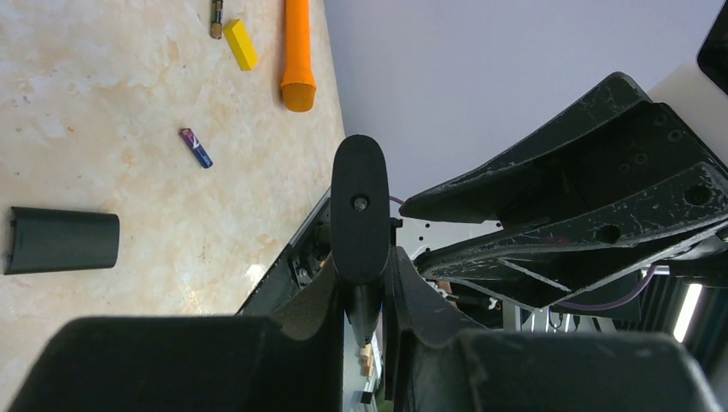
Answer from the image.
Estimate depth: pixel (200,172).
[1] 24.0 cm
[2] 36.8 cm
[2] 36.8 cm
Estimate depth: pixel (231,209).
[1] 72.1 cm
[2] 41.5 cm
[2] 41.5 cm
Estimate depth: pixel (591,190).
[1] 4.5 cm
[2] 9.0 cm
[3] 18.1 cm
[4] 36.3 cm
[3] 18.1 cm
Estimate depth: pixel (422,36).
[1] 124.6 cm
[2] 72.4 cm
[2] 72.4 cm
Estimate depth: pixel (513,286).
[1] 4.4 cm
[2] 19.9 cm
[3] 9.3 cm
[2] 19.9 cm
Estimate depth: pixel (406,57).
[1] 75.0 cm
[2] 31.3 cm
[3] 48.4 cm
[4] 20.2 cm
[1] 75.0 cm
